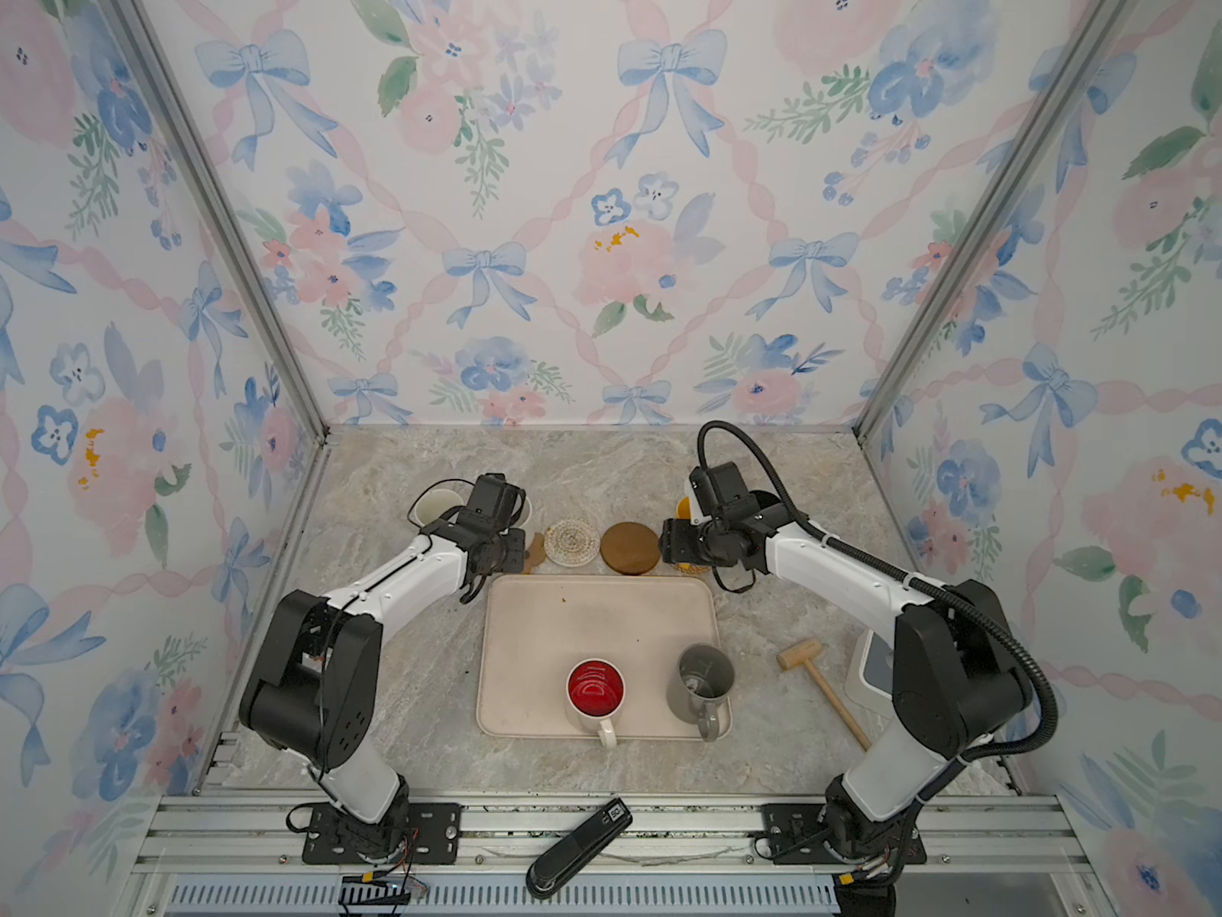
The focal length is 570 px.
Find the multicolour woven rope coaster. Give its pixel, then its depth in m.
(570, 544), 1.037 m
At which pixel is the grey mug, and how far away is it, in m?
(700, 676), 0.874 m
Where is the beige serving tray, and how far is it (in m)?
(643, 624), 0.959 m
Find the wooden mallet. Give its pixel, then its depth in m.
(803, 652), 0.901 m
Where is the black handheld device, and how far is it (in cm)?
(609, 820), 73.3 cm
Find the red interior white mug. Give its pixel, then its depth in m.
(596, 687), 0.863 m
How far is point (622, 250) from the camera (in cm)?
96.1
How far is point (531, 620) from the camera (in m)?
0.962
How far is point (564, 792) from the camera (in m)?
0.799
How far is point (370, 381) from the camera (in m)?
1.173
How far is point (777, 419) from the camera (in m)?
1.259
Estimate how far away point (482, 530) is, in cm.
72.6
